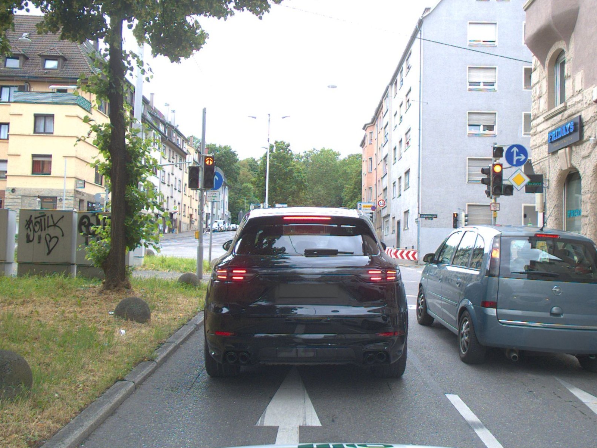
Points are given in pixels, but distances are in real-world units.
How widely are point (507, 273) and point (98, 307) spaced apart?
17.8 ft

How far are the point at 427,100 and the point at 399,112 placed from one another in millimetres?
8055

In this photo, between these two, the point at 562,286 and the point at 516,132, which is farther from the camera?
the point at 516,132

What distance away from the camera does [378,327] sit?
5.24m

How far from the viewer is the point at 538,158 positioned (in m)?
17.8

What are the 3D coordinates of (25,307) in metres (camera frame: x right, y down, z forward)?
(-3.35, 0.98, 7.49)

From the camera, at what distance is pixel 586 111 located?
14733mm

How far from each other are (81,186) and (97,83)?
41.6 metres

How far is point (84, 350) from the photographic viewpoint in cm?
567

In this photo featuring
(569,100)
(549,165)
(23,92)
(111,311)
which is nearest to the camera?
(111,311)

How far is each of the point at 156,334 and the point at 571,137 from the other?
12462 millimetres

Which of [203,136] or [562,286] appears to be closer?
[562,286]

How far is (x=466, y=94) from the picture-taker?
36.7 metres

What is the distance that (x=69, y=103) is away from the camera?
47.3 metres

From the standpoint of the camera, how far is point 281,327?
5.19 metres

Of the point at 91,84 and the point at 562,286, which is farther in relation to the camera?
the point at 91,84

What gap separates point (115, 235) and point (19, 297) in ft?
5.79

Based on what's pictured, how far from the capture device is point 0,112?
50.6 metres

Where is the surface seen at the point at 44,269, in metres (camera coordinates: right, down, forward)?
(-5.25, 0.90, 12.61)

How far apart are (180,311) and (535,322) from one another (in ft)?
16.8

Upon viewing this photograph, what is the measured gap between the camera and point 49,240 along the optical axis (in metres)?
12.7

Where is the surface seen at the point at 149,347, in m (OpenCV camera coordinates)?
(-1.54, 1.22, 6.31)

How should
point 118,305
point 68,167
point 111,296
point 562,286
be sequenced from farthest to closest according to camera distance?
point 68,167 → point 111,296 → point 118,305 → point 562,286
